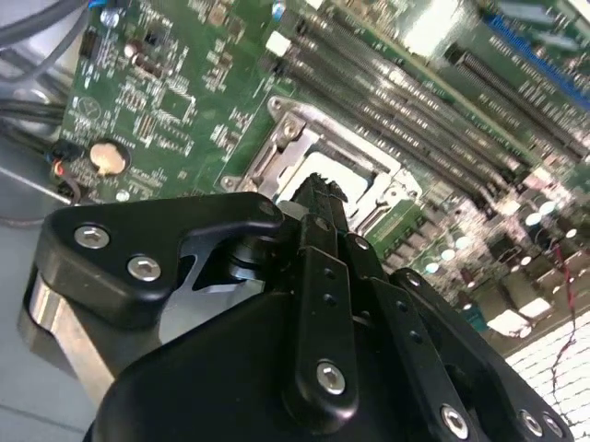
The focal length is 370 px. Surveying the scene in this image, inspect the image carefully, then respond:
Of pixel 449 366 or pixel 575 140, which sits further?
pixel 575 140

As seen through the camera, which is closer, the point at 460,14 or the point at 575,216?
the point at 460,14

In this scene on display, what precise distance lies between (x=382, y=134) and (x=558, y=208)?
11.8 cm

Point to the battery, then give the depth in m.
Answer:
[107,156], 0.207 m

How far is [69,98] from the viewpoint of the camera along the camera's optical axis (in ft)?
0.641

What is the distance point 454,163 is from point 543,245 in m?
0.074

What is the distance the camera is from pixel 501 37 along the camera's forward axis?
0.163m

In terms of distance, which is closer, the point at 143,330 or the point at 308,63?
the point at 143,330

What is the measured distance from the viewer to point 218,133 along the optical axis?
20.1cm

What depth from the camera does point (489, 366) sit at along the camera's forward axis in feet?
0.294

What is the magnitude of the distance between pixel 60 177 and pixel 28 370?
11.7 cm

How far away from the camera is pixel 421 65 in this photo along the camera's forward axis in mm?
174

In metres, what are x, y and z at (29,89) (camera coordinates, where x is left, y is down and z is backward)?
(0.153, -0.075, -0.210)

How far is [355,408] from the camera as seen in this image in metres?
0.061

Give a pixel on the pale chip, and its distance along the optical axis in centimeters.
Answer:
(355,180), 20.4 centimeters

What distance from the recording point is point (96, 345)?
0.064m

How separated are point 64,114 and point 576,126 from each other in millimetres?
282

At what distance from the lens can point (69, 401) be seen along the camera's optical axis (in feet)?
0.501

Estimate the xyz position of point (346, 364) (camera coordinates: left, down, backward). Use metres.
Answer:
(-0.010, 0.027, -0.067)
